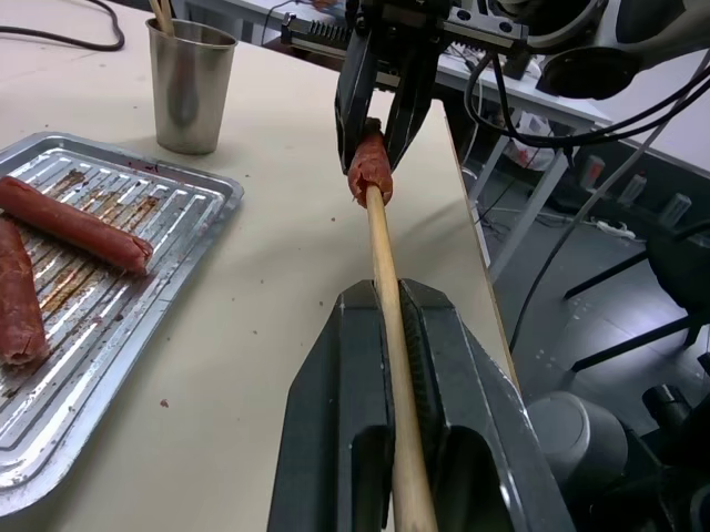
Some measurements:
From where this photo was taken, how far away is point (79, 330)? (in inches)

Maybe 7.3 inches.

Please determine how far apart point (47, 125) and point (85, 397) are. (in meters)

Estimated: 0.263 meters.

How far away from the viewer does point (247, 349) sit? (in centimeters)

Point (247, 349) sits about 20.3 centimeters away.

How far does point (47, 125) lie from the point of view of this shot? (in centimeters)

About 32.6 centimeters from the camera.

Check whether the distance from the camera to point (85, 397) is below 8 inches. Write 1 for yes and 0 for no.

1

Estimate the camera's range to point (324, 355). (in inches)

Somewhere near 2.8 inches.

